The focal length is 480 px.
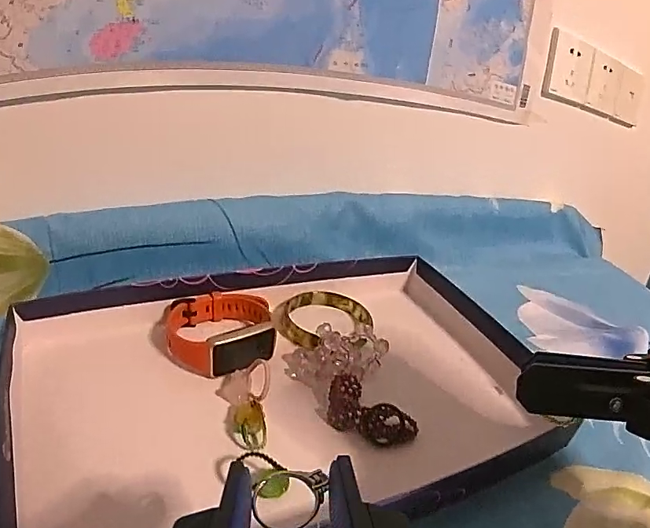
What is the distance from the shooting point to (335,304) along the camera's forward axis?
13.59 inches

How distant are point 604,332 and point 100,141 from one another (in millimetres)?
447

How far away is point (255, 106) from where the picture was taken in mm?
372

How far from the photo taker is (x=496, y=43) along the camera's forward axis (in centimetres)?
44.9

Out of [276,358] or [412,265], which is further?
[412,265]

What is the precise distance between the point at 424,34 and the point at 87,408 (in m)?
0.406

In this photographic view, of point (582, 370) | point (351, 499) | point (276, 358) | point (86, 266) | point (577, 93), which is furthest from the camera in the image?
point (577, 93)

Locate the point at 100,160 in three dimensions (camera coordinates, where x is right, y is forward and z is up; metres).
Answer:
(-0.164, 0.331, 0.083)

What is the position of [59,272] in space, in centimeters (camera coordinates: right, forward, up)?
(-19.7, 32.4, 0.0)

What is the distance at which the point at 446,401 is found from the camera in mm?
274

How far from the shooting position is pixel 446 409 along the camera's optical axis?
0.268m

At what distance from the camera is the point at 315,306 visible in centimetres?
34.4

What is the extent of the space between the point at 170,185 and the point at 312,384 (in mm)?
200

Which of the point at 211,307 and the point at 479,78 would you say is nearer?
the point at 211,307

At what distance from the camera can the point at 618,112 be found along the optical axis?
58.8 centimetres

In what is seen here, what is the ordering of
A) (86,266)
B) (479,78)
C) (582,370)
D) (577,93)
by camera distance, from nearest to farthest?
(582,370) → (86,266) → (479,78) → (577,93)

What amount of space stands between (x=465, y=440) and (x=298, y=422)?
0.094m

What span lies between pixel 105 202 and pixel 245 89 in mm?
139

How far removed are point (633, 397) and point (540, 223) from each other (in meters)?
0.478

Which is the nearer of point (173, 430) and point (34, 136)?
point (173, 430)

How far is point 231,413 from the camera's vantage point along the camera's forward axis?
236 millimetres

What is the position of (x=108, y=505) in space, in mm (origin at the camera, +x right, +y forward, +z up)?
(-92, 172, -100)

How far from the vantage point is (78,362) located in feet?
0.814
